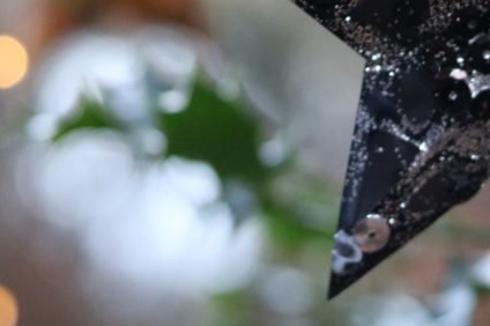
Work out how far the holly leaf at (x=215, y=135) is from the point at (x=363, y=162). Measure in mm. 77 mm
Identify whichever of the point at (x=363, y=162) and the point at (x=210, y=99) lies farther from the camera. the point at (x=210, y=99)
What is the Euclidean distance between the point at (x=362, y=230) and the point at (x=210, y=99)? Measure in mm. 79 mm
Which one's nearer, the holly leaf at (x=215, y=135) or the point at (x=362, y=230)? the point at (x=362, y=230)
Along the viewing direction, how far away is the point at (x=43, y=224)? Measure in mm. 645 mm
